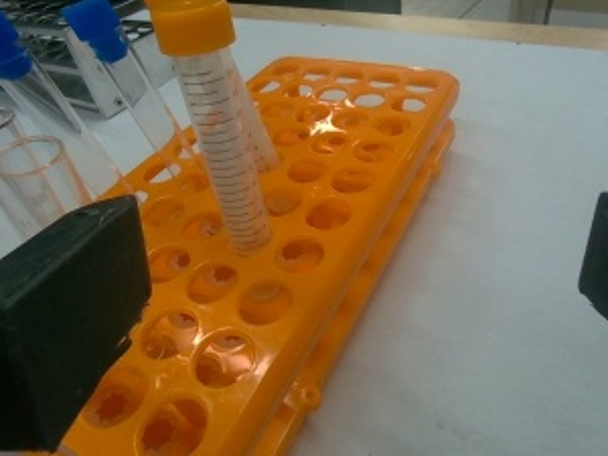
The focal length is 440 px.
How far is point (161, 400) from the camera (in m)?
0.123
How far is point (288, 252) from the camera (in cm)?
16.6
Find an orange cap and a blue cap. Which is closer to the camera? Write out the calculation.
Orange cap: pixel (193, 23), depth ≈ 11.4 cm
Blue cap: pixel (92, 17), depth ≈ 15.0 cm
Compare the depths: 11.4 < 15.0
Closer: orange cap
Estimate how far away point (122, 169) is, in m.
0.307
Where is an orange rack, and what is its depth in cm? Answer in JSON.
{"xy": [211, 388], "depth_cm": 12.5}
